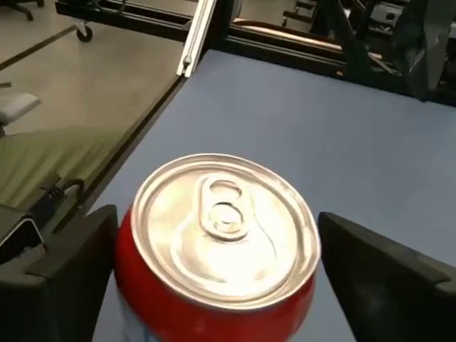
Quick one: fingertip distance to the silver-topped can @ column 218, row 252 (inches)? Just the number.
1.2
